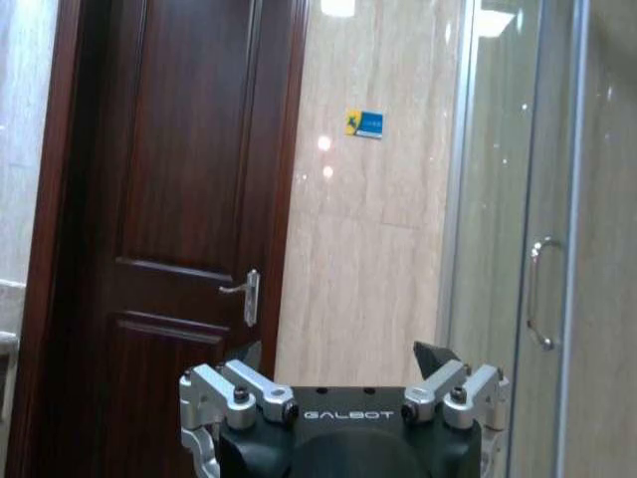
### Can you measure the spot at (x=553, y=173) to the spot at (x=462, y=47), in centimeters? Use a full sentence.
Measured point to point, the spot at (x=553, y=173) and the spot at (x=462, y=47) are 58.9 centimeters apart.

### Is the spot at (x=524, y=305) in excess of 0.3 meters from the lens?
Yes

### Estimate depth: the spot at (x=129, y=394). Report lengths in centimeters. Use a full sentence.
Relative to the camera, the spot at (x=129, y=394) sits at a depth of 113.8 centimeters.

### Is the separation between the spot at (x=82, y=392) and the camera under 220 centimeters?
Yes

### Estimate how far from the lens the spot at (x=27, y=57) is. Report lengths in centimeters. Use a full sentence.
Seen from the camera, the spot at (x=27, y=57) lies at a depth of 109.0 centimeters.

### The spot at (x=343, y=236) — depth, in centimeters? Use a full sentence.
The spot at (x=343, y=236) has a depth from the camera of 104.8 centimeters.

